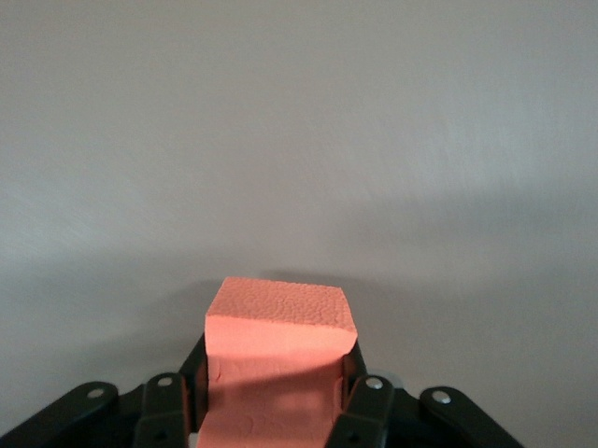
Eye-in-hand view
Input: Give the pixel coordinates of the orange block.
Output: (277, 348)
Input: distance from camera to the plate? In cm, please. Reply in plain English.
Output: I can't spot any plate.
